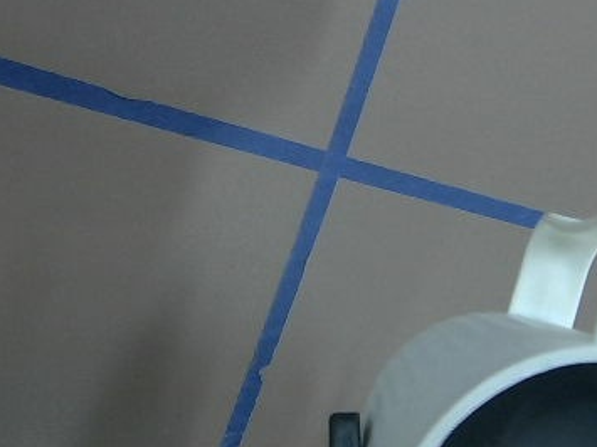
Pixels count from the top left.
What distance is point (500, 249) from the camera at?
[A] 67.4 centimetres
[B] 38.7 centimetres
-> [B] 38.7 centimetres
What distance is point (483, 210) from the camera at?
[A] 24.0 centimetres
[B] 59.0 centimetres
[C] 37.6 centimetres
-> [C] 37.6 centimetres
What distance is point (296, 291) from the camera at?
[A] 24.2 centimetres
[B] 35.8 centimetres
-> [B] 35.8 centimetres
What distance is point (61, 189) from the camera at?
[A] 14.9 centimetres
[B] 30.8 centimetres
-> [B] 30.8 centimetres
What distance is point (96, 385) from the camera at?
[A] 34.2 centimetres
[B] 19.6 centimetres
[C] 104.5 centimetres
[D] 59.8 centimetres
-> [A] 34.2 centimetres
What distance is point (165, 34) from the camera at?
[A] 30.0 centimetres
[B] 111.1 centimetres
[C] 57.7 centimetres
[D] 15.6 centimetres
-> [A] 30.0 centimetres
